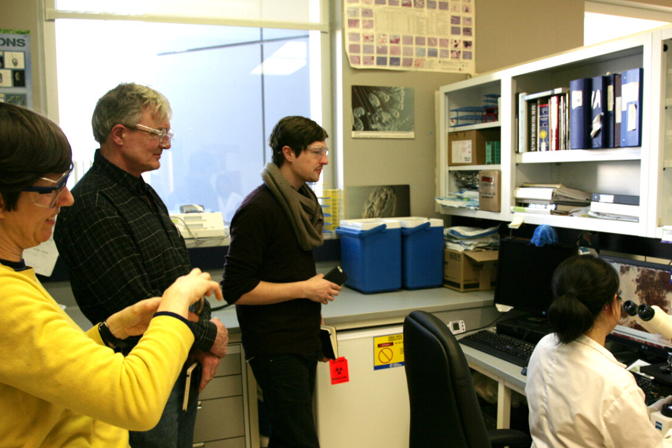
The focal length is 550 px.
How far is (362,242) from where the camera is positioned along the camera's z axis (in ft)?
8.91

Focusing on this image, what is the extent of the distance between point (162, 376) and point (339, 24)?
2.63 meters

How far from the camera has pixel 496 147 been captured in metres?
2.88

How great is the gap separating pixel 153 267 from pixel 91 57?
175cm

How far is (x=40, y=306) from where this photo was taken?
79 cm

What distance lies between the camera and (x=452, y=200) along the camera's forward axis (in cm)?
307

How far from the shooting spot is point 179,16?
9.50 feet

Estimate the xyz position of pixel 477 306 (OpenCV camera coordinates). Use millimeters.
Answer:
(683, 400, 2594)

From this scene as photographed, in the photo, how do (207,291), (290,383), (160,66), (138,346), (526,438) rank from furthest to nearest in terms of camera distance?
(160,66) > (290,383) > (526,438) > (207,291) > (138,346)

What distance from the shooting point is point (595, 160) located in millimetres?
2207

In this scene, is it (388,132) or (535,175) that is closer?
(535,175)

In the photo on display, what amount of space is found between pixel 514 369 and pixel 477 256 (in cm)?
82

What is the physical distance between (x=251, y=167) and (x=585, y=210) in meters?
1.75

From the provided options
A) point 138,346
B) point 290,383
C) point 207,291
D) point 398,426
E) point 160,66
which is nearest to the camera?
point 138,346

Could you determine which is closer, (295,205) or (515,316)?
(295,205)

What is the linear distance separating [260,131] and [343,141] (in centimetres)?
47

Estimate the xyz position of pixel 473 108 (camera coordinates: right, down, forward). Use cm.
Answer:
(76, -64, 303)

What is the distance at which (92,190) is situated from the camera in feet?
4.90

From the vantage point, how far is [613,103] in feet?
6.79

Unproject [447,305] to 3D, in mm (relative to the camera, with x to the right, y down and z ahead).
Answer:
(520, 378, 2510)

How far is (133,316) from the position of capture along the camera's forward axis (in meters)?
1.14

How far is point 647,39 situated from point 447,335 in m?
1.43

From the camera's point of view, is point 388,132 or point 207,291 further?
point 388,132
